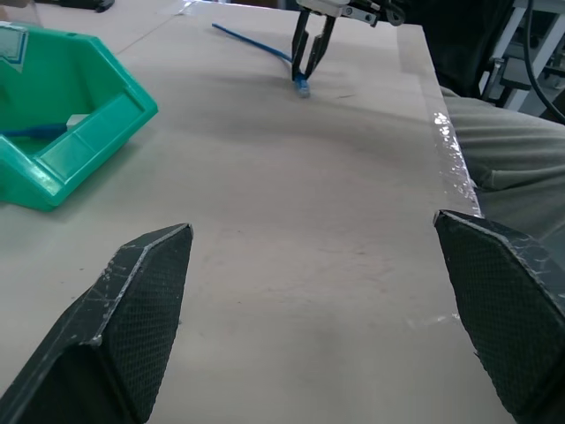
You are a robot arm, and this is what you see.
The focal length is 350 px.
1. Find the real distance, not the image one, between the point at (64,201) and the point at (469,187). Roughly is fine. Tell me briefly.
Approximately 29 cm.
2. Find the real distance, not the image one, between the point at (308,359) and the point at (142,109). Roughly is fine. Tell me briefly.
Approximately 21 cm.
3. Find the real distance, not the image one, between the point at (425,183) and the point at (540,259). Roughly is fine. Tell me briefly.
Approximately 21 cm.
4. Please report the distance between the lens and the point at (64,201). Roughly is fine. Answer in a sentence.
The depth is 23 cm.
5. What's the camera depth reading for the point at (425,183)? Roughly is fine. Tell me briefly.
About 26 cm.
